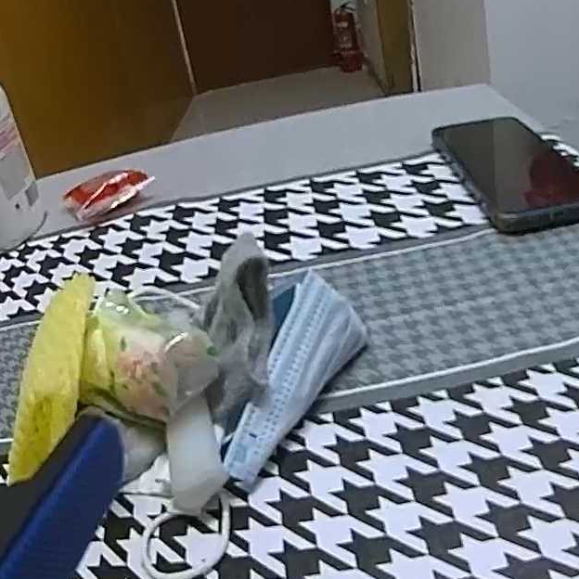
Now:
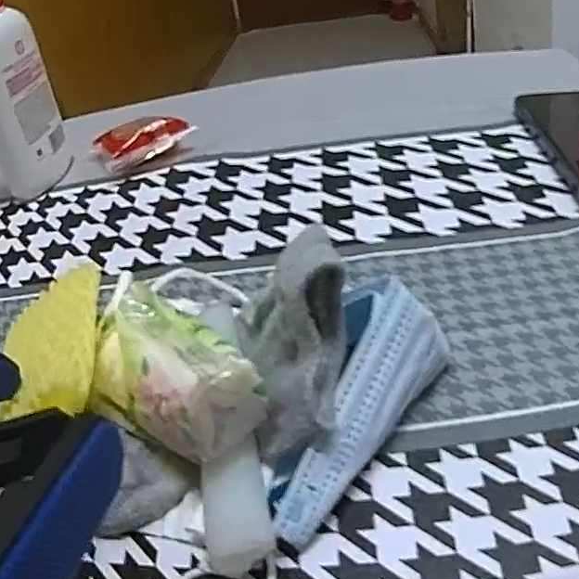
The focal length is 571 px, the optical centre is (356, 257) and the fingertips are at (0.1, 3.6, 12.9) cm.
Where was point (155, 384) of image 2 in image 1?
[131, 354]
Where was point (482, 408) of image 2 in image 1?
[395, 375]
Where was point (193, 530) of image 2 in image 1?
[161, 480]
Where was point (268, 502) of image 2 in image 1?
[219, 451]
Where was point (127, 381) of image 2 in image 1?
[108, 361]
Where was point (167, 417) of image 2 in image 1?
[141, 377]
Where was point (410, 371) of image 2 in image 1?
[329, 344]
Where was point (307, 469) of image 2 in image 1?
[248, 419]
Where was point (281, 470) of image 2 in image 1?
[229, 428]
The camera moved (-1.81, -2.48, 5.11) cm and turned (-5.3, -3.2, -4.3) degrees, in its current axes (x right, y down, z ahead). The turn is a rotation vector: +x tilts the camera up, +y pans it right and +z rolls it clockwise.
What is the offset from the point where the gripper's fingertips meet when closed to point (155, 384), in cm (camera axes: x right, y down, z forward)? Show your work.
Match in image 1: (131, 354)
Lens distortion: significant, but it mostly cancels in the depth
Without the rotation = (131, 354) rotated by (5.3, 3.2, 4.3) degrees = (165, 284)
Parallax in y = 284 - 384 = -100 px
Pixels from centre = 284 - 257 = 27 px
Depth = (focal length · move down - pixels from centre · move ahead) / parallax = (571 · (-2.48) - 27 · 5.11) / (-100) = (-1416.08 - 137.97) / (-100) = -1554.05 / (-100) = 15.5 cm
Right of the camera ≈ -5.9 cm
Down from the camera ≈ 3.7 cm
Offset = (right, down, depth) - fingertips = (-5.9, 3.7, 15.5) - (0.1, 3.6, 12.9) = (-6.0, 0.1, 2.6) cm
Would closing now pinch that exact spot? no
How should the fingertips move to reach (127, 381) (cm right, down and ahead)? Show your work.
Match in image 1: (108, 361)
Lens distortion: significant, but it mostly cancels in the depth
Without the rotation = (108, 361) rotated by (5.3, 3.2, 4.3) degrees = (143, 289)
Parallax in y = 289 - 381 = -92 px
Pixels from centre = 289 - 257 = 32 px
Depth = (focal length · move down - pixels from centre · move ahead) / parallax = (571 · (-2.48) - 32 · 5.11) / (-92) = (-1416.08 - 163.52) / (-92) = -1579.6 / (-92) = 17.2 cm
Right of the camera ≈ -7.5 cm
Down from the camera ≈ 4.0 cm
Offset = (right, down, depth) - fingertips = (-7.5, 4.0, 17.2) - (0.1, 3.6, 12.9) = (-7.6, 0.4, 4.3) cm
Would closing now pinch that exact spot? no
